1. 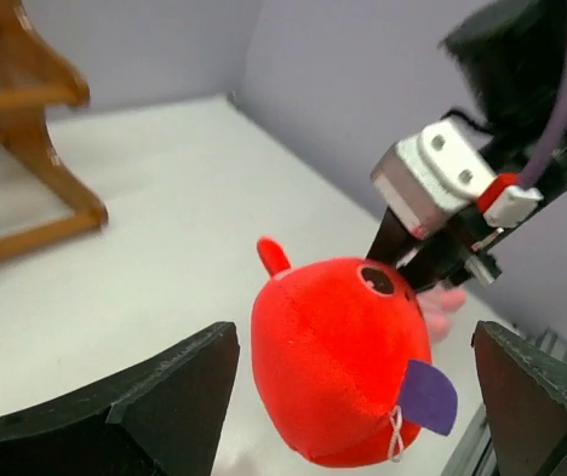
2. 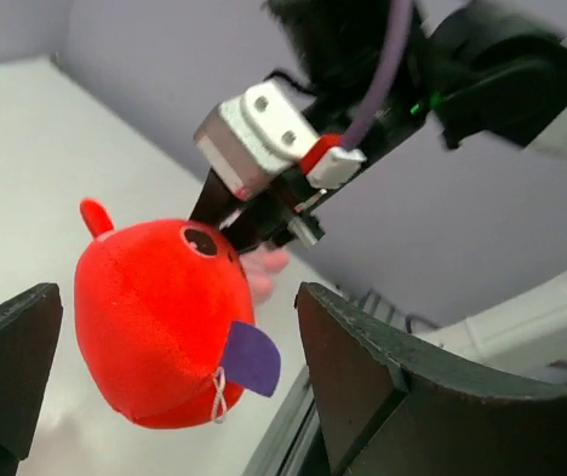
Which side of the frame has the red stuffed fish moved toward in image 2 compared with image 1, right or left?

left

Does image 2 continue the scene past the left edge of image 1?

no

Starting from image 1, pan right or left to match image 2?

right

